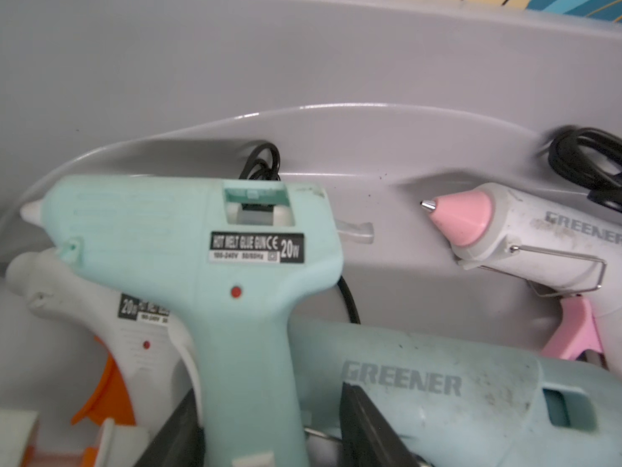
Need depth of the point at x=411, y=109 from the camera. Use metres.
0.16 m
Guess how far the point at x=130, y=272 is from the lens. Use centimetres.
8 cm
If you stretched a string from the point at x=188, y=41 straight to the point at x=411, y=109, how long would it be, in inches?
4 in
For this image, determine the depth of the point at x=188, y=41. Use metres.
0.11 m
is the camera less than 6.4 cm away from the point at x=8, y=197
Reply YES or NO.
NO
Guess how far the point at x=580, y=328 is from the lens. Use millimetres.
165 mm
